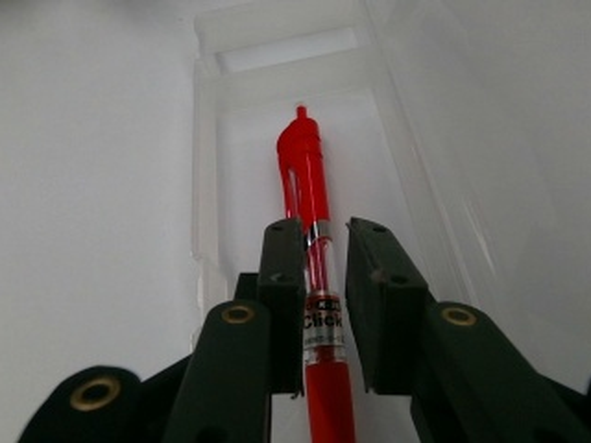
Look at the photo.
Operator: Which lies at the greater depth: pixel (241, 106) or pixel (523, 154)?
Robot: pixel (241, 106)
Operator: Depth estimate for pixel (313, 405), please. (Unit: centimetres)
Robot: 8.8 centimetres
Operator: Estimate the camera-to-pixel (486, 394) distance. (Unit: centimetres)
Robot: 5.2 centimetres
